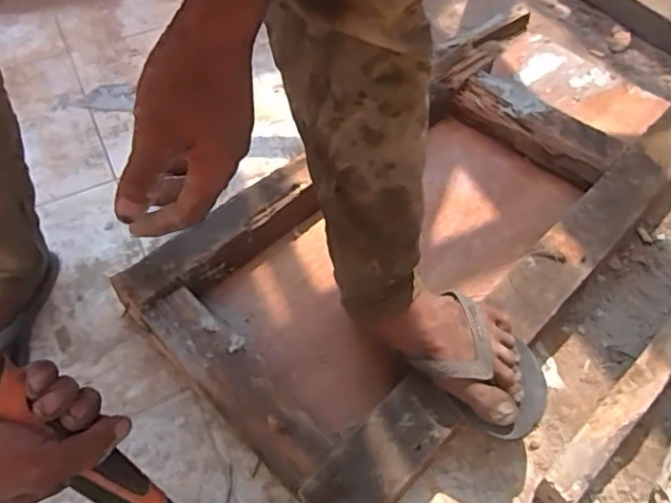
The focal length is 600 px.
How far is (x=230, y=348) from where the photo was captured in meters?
0.68

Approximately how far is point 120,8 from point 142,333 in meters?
0.84

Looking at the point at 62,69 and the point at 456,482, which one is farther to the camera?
the point at 62,69

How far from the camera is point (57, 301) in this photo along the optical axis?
0.81 meters

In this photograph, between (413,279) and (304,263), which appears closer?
(413,279)

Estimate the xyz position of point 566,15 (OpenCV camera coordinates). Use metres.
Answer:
(0.474, -0.484, 1.176)

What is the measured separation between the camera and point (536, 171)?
0.87 metres

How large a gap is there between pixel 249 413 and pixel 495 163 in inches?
20.32

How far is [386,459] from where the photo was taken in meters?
0.58

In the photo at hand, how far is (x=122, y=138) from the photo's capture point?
1.00 m

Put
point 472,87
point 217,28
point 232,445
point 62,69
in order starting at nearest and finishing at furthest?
point 217,28 → point 232,445 → point 472,87 → point 62,69

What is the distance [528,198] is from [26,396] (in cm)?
67.1

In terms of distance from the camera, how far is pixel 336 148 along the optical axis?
508 mm

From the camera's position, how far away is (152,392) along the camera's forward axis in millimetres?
711

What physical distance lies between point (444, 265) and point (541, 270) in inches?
5.01

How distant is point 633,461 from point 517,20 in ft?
2.82

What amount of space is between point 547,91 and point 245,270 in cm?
60.2

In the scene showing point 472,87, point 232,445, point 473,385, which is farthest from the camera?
point 472,87

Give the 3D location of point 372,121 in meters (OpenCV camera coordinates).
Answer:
(0.031, -0.106, 0.476)

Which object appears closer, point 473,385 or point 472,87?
point 473,385

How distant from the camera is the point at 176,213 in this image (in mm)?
392

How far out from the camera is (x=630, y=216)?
760 mm

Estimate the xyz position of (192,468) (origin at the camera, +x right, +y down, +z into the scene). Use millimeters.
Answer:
(-150, 229, 656)
